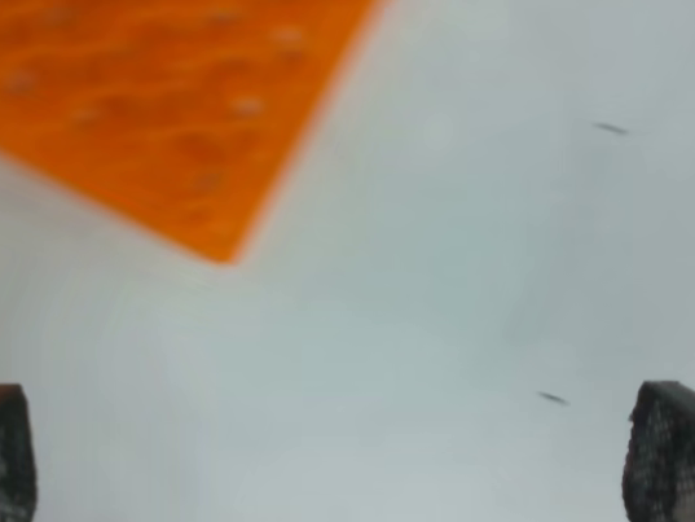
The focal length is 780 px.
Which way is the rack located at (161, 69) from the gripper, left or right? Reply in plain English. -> Relative to the gripper, the rack located at (161, 69) is on the left.
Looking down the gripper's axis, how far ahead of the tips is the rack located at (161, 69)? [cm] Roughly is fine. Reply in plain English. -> The axial distance from the jaws to the rack located at (161, 69) is 25cm.
